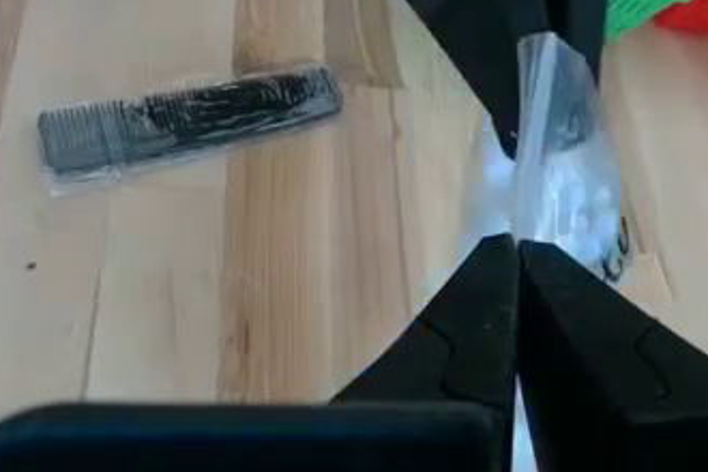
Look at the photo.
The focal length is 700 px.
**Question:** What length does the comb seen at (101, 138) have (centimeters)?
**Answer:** 12.7

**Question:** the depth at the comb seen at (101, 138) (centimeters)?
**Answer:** 28.5

